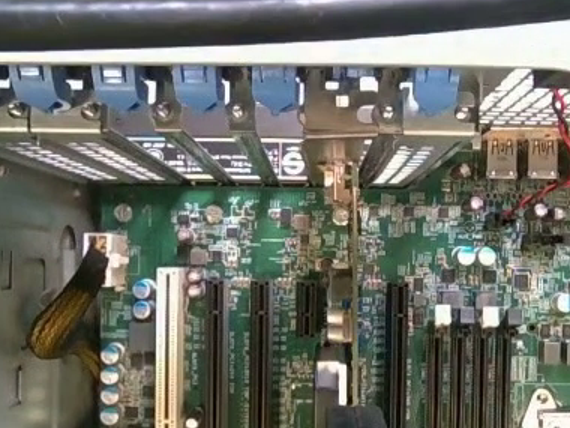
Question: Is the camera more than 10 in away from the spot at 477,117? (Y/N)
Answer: N

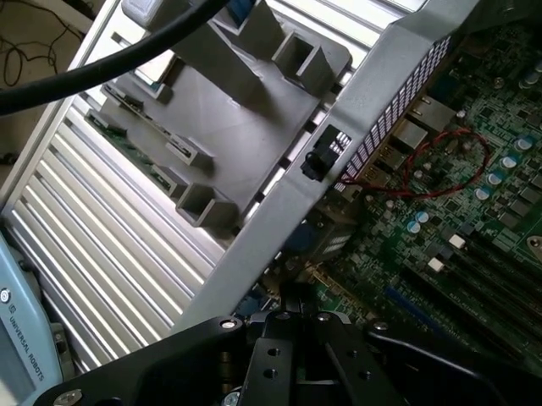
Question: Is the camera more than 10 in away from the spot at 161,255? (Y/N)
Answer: Y

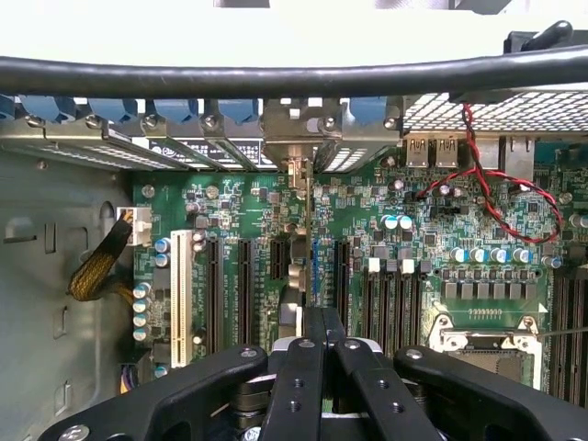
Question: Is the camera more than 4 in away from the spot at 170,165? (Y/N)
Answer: Y

